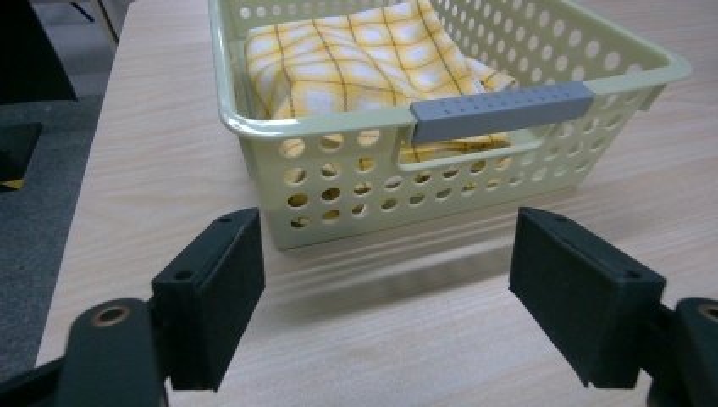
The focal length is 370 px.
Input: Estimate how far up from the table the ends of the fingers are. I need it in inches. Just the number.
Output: 2.7
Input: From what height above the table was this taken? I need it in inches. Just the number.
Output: 6.2
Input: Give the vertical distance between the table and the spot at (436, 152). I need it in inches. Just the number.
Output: 1.1
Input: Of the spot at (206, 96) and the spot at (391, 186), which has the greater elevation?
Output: spot at (391, 186)
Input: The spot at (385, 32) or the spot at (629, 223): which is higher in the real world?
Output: spot at (385, 32)
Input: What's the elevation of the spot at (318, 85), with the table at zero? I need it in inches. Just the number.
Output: 2.3
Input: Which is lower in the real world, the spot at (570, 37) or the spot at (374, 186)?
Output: spot at (374, 186)
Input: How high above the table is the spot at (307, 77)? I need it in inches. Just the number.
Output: 2.3
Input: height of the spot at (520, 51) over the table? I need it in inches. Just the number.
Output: 1.7
